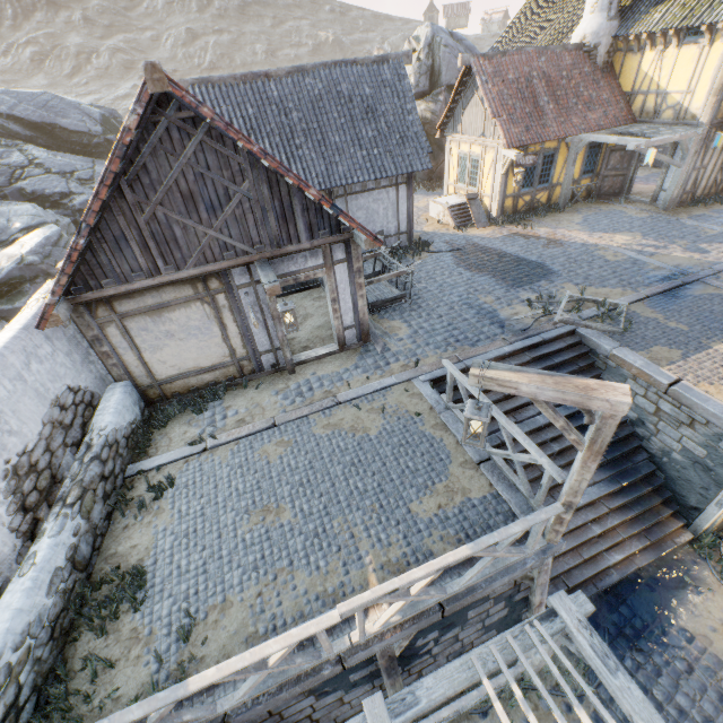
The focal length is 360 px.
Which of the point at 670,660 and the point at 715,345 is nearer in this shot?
the point at 670,660

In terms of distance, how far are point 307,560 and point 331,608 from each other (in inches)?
29.6

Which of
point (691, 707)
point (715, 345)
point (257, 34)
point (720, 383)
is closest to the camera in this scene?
point (691, 707)

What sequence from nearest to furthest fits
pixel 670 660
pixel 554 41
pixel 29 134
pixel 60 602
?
pixel 60 602, pixel 670 660, pixel 554 41, pixel 29 134

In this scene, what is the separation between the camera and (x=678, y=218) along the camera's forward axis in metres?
14.3

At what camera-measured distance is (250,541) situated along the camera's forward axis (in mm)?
5797

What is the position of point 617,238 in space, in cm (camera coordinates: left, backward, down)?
(-947, -1338, -453)

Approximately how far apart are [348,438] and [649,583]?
7055 mm

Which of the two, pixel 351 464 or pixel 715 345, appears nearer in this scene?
pixel 351 464

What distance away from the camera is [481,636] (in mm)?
6207

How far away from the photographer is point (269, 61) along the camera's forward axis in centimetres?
5847

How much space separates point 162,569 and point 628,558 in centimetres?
924

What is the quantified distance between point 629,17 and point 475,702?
2290 centimetres

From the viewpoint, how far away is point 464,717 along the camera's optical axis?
632 centimetres

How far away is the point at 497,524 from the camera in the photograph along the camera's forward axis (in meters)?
5.62

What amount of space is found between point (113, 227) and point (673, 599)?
12740 millimetres

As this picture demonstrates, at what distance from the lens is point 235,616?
4996 mm

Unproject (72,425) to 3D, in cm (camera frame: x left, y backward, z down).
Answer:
(527, -660, 117)

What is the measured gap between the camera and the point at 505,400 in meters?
8.62

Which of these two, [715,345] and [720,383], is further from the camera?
[715,345]

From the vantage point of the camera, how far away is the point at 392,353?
9.30 m

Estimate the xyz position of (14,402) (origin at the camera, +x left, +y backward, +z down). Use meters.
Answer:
(5.28, -5.49, 0.63)

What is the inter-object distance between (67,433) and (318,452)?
175 inches
